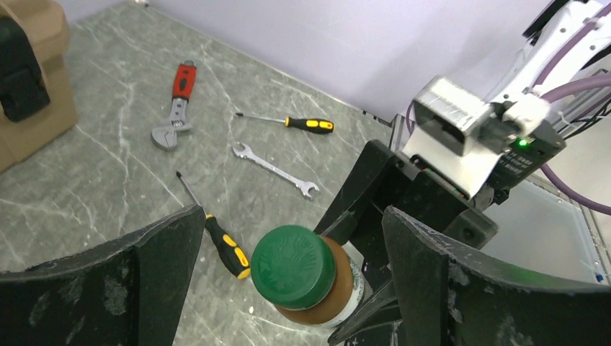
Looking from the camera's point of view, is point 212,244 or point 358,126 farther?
point 358,126

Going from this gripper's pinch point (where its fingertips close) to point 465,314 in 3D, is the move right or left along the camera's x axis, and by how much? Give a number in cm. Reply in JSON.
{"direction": "right", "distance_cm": 4.4}

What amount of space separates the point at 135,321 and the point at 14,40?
1.219ft

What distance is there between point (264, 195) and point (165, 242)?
0.412 m

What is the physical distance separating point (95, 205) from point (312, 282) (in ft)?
1.327

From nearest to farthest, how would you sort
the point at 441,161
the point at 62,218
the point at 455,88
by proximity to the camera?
the point at 455,88 < the point at 441,161 < the point at 62,218

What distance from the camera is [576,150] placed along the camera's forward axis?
0.789 m

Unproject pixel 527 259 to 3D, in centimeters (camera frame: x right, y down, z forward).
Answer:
(45.7, 17.4, 63.0)

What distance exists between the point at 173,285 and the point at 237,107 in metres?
0.549

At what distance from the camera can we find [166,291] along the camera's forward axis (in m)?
0.109

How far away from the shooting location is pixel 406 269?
115 millimetres

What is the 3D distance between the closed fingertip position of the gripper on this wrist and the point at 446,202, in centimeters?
11.6

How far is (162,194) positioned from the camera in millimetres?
463

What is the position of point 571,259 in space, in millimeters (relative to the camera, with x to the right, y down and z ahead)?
(584, 186, 673)

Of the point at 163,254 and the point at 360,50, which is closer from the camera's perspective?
the point at 163,254

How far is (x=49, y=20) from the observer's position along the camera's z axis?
345mm

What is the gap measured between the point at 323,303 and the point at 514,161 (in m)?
0.184

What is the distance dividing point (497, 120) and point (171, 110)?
1.717ft

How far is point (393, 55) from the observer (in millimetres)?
689

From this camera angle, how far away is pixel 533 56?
1.092ft

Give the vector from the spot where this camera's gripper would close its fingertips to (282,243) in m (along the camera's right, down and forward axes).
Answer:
(-0.005, 0.016, 0.004)

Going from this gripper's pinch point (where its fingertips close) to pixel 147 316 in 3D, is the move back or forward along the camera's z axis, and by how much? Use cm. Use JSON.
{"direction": "back", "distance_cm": 5.2}

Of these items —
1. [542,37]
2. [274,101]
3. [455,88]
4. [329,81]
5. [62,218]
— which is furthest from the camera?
[329,81]

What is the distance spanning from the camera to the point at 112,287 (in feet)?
0.260

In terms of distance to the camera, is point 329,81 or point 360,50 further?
point 329,81

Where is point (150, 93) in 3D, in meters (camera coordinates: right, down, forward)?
(-0.287, -0.152, 0.577)

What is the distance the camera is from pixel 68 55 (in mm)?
570
